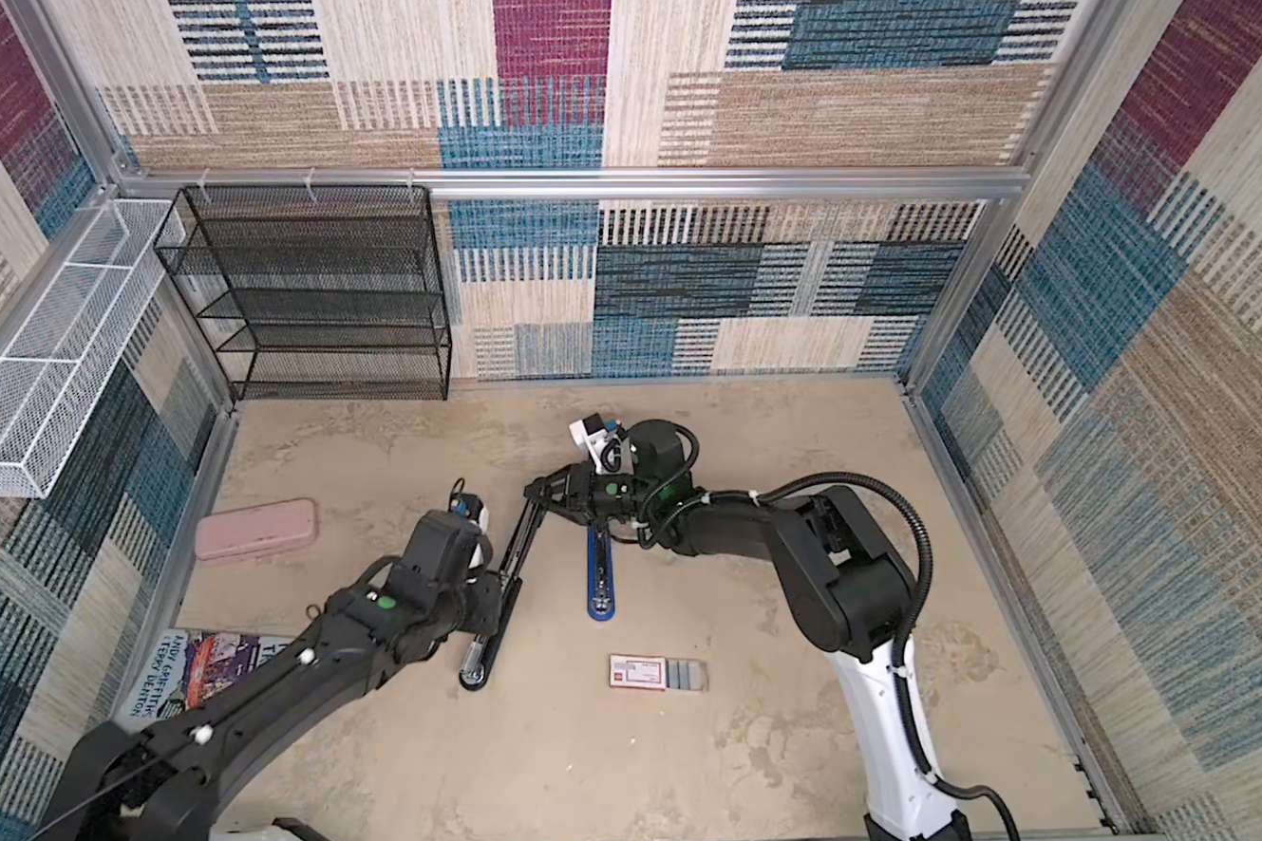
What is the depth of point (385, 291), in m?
1.133
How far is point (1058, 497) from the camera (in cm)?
95.2
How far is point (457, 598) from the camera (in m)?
0.730
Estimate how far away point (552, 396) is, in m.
1.229
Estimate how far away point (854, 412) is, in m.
1.218
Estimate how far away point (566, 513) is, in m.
0.936
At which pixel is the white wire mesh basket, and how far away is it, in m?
(29, 415), 0.732 m
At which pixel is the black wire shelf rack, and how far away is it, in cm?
(307, 293), 113.5 cm
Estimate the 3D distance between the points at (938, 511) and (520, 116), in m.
0.828
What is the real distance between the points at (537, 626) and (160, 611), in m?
0.535
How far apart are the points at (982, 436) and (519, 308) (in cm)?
74.5
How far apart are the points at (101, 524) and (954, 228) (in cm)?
126.3
